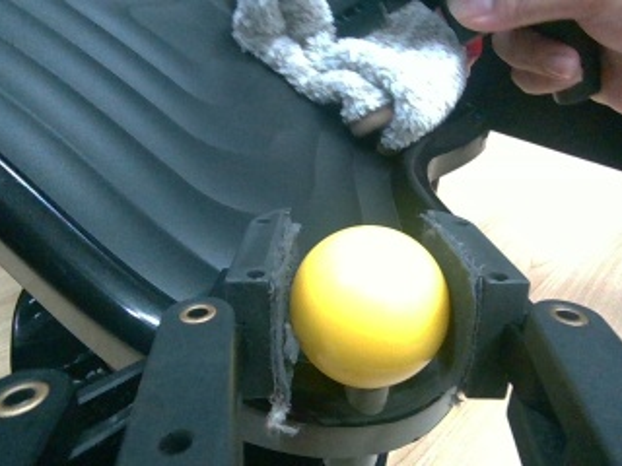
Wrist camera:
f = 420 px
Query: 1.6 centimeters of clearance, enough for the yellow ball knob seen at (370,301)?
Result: no
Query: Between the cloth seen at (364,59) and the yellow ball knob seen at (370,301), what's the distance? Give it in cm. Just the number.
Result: 14.6
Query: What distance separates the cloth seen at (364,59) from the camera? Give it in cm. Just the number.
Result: 19.2
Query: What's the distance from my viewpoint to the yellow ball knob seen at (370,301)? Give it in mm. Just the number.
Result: 79
